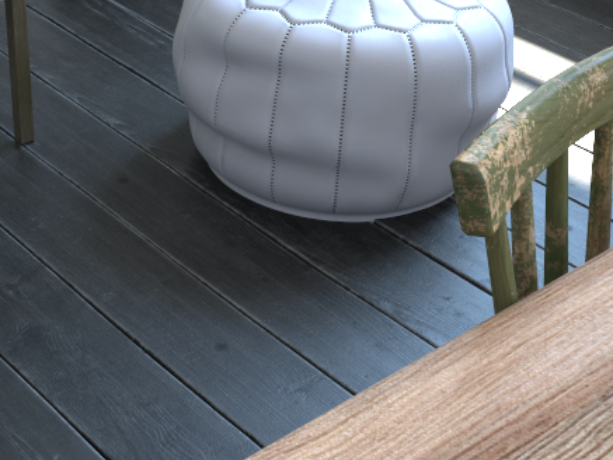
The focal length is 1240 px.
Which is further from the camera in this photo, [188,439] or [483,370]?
[188,439]

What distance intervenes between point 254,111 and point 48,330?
1.63 ft

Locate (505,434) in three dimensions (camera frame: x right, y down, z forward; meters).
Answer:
(0.11, 0.11, 0.68)

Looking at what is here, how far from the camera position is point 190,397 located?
5.77 ft

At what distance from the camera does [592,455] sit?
2.21 feet

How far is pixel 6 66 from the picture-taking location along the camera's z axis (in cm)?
259

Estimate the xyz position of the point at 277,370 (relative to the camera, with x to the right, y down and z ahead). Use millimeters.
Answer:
(-44, 207, 1820)

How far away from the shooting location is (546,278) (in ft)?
2.99

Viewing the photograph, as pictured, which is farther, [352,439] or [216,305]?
[216,305]

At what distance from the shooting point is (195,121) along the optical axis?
7.36 ft

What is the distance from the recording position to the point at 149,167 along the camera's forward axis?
2.28 m

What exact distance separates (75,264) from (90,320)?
15 centimetres

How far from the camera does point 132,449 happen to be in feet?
5.46

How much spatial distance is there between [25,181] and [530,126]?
61.8 inches

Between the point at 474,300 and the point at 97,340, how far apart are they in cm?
60

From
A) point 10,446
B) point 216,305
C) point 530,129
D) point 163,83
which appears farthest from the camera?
point 163,83

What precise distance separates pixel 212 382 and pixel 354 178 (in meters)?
0.47

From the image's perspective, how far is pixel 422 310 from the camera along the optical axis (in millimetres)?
1964

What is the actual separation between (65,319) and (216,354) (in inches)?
9.7

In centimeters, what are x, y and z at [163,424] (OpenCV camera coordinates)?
(-20, 27, 171)

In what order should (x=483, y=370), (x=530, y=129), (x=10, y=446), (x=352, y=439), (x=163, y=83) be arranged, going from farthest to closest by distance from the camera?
(x=163, y=83) > (x=10, y=446) > (x=530, y=129) > (x=483, y=370) > (x=352, y=439)

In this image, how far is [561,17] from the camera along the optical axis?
9.76 ft

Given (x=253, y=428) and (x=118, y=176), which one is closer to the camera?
(x=253, y=428)
